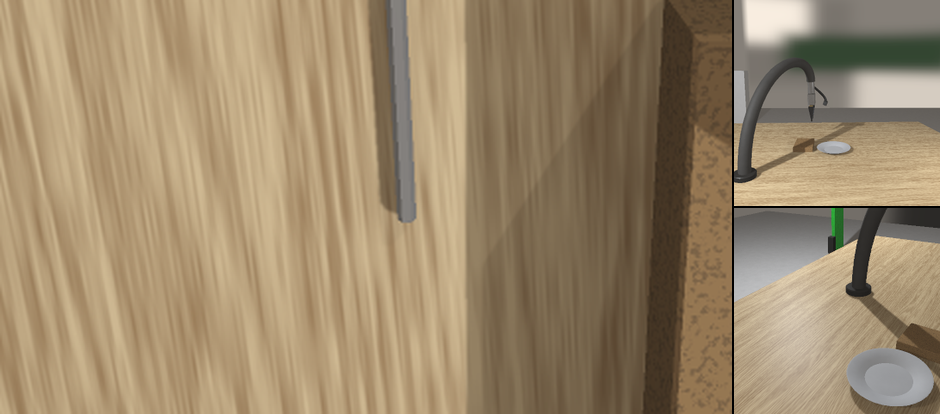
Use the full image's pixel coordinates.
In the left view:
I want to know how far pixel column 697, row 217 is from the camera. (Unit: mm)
about 205 millimetres
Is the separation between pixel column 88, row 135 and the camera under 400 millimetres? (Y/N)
Y
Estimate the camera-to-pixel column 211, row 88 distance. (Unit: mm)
about 224 millimetres
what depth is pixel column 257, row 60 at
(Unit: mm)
about 222 millimetres
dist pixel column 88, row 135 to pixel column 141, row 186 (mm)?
about 12 millimetres
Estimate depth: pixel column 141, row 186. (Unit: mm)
about 231 millimetres
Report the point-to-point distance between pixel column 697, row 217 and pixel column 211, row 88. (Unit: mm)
about 78 millimetres
